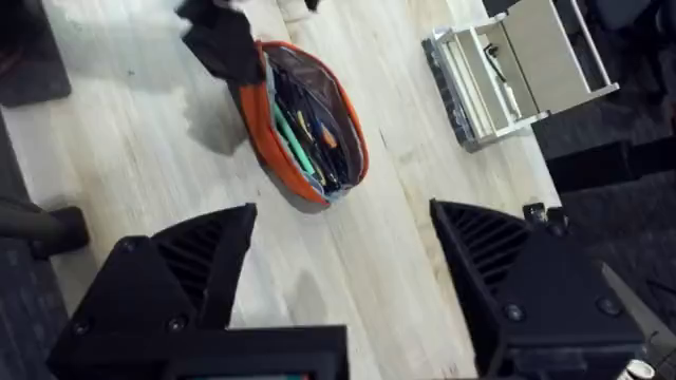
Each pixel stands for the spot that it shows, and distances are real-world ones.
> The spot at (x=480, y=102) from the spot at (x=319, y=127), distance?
Approximately 27.7 centimeters.
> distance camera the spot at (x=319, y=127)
Approximately 52.6 centimeters.
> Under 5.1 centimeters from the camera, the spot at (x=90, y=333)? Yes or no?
No.
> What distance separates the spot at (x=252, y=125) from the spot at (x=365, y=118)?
Approximately 18.2 centimeters.
